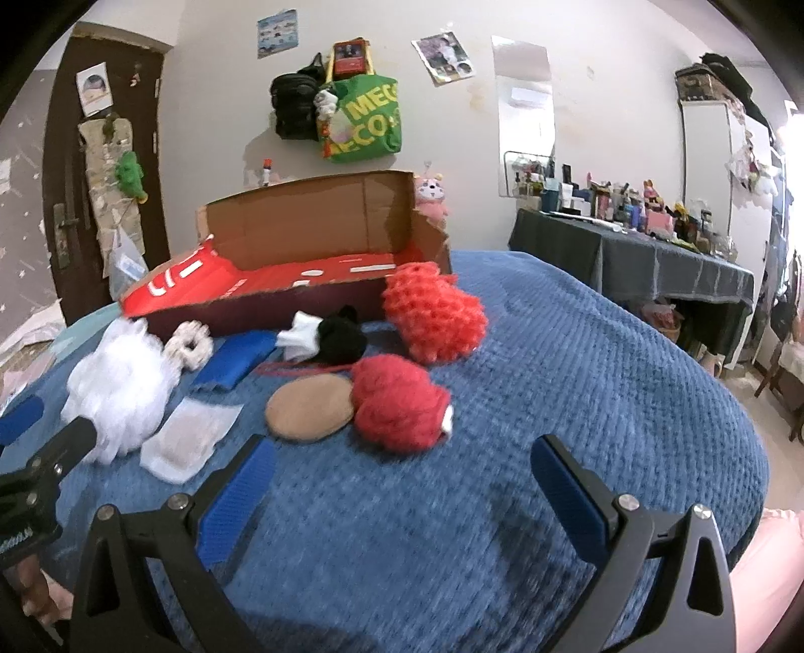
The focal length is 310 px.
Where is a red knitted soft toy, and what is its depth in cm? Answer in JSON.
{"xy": [442, 323], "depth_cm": 18.9}
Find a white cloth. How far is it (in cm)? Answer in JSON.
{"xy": [300, 343], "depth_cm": 20.9}
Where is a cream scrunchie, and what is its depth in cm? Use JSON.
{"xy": [196, 352], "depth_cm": 21.4}
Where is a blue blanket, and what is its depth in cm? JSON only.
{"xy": [442, 549], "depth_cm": 9.6}
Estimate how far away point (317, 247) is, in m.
0.474
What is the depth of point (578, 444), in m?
0.132
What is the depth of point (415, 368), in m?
0.162
